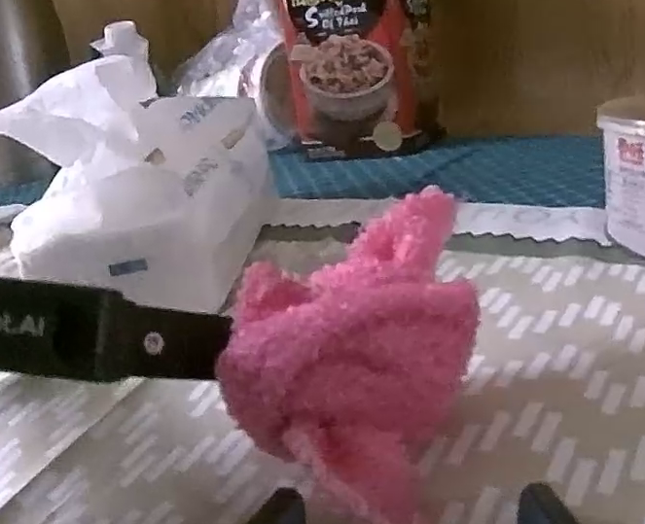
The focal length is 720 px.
### Is the camera closer to the spot at pixel [595, 79] than to the spot at pixel [275, 345]? (yes/no)
No.

### Distance between the spot at pixel [595, 79] and the spot at pixel [571, 139] please
About 8.1 cm.

### I'd like the distance from the camera to the spot at pixel [624, 40].
About 48.2 cm.

### Say the depth of the spot at pixel [578, 87].
About 51.4 cm.

### What distance separates the spot at pixel [262, 49] from the camera?
About 56.3 cm.

### please estimate depth for the spot at pixel [146, 391]
About 24.7 cm.

